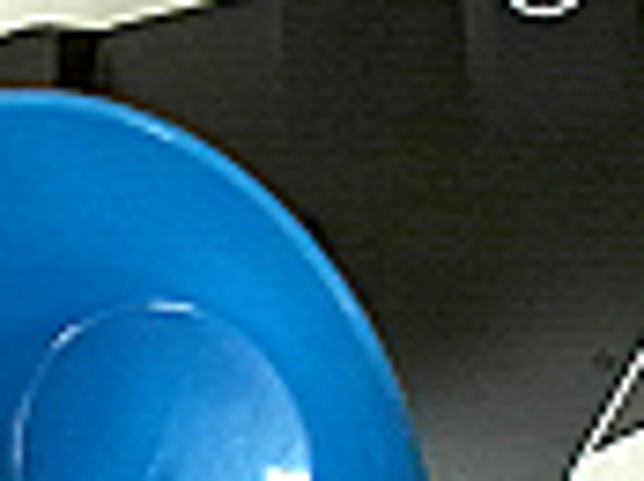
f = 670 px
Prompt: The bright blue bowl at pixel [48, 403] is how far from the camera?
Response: About 18.1 cm.

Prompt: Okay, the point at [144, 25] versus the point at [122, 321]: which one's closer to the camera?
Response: The point at [122, 321] is closest.

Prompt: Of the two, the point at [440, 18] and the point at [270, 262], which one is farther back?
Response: The point at [440, 18], I'd say.

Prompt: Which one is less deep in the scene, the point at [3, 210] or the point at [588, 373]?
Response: That's the point at [3, 210].

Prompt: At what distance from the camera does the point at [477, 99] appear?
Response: 41.9 cm from the camera.

